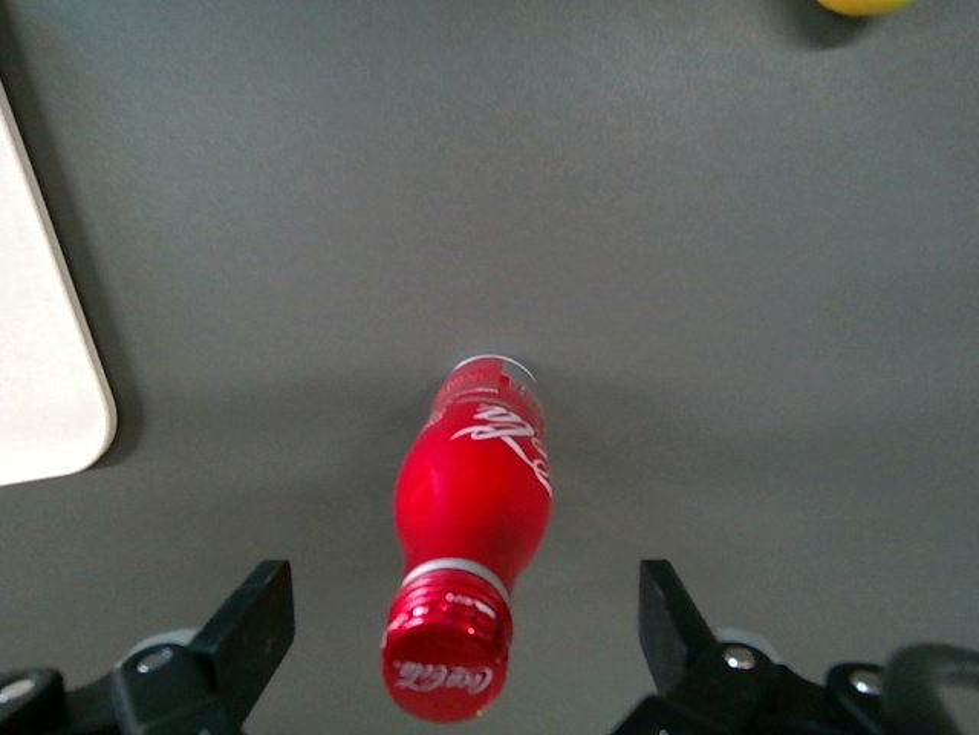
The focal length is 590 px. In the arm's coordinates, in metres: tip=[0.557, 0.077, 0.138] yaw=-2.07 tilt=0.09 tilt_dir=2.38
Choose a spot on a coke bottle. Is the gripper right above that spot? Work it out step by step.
Coke bottle: pixel (471, 490)
Going straight down, the gripper lands at: (459, 571)
Gap right in the image: about 0.004 m
Gap up in the image: about 0.023 m
Image right, in the arm's axes = (cos(yaw), sin(yaw)) = (cos(-2.07), sin(-2.07)) = (-0.479, -0.878)
Image up, in the arm's axes = (-sin(yaw), cos(yaw)) = (0.878, -0.479)
Move = gap right * image right + gap up * image up = 0.004 * (-0.479, -0.878) + 0.023 * (0.878, -0.479) = (0.018, -0.015) m
Goal = tip + move = (0.557, 0.077) + (0.018, -0.015) = (0.575, 0.062) m
Length of the move = sqrt(0.018^2 + (-0.015)^2) = 0.023 m
Lined up (within 0.02 m)? 0.023 >= 0.02, so no
